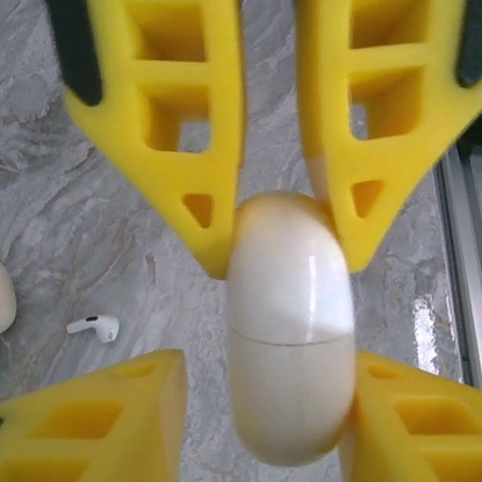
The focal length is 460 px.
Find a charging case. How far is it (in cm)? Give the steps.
Location: (289, 331)
Edges: (229, 330), (355, 328)
Size in the image = √((355 - 229)² + (330 - 328)²) = 126 px
Physical size ≈ 1.9 cm
Depth = focal length × physical size / size in the image = 460 × 1.9 / 126 = 6.9 cm
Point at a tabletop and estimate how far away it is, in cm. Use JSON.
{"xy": [14, 157], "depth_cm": 36.5}
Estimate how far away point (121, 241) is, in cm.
31.8
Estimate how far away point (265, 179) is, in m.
0.35
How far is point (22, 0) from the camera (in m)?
0.50
